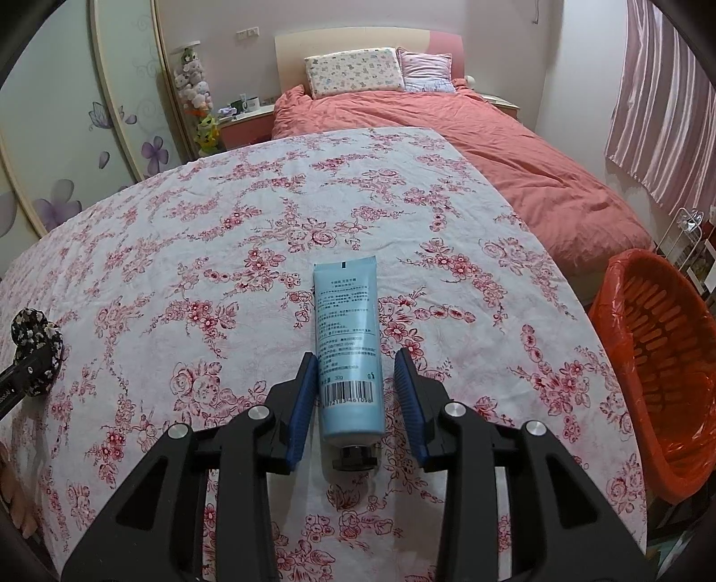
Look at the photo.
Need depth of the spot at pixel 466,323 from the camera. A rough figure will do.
Somewhere near 14 centimetres.
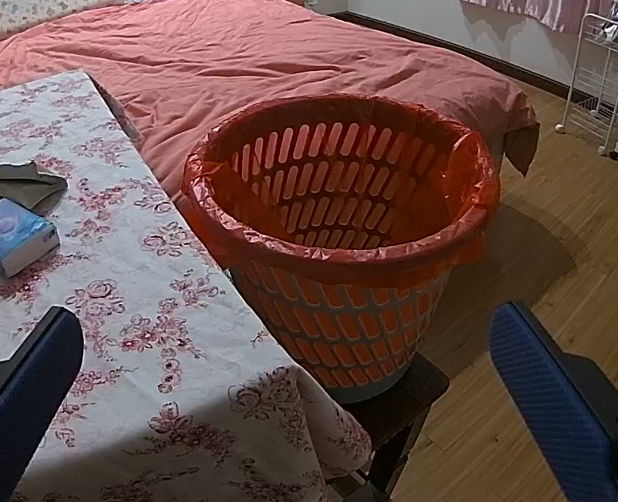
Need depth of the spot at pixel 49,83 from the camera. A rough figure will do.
Somewhere near 59 centimetres.
